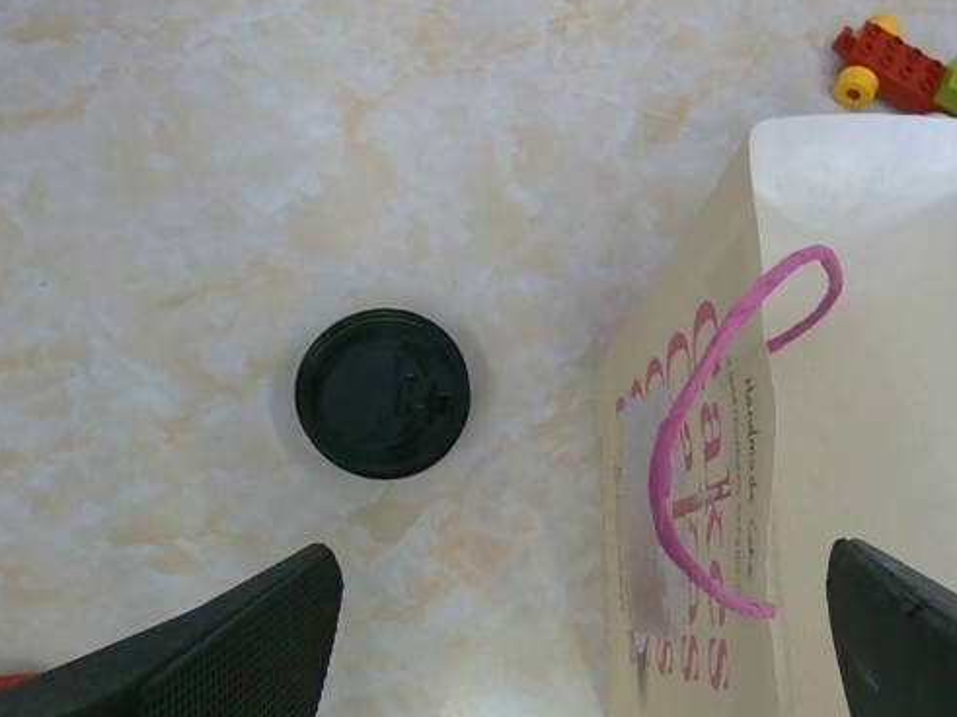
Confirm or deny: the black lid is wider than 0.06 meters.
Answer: yes
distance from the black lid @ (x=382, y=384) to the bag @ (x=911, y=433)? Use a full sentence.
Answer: In the real scene, the black lid @ (x=382, y=384) and the bag @ (x=911, y=433) are separated by 0.298 meters, point to point.
